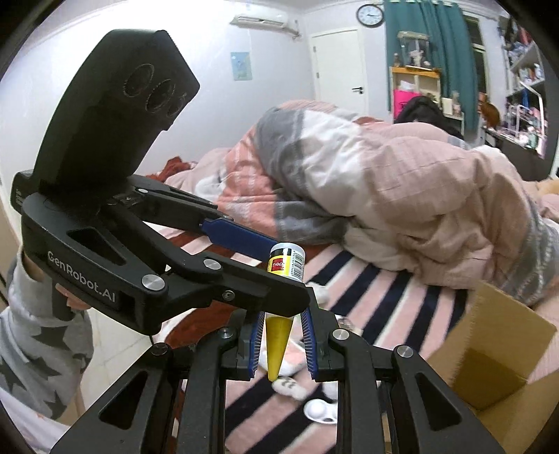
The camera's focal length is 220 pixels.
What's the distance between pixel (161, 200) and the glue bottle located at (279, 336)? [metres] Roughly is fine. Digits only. 0.11
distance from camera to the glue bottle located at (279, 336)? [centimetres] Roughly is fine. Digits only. 11
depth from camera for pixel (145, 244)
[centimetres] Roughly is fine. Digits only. 7
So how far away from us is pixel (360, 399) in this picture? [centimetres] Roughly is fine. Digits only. 5
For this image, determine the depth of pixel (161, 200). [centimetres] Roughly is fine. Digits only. 12
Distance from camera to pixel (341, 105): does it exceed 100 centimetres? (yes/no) yes
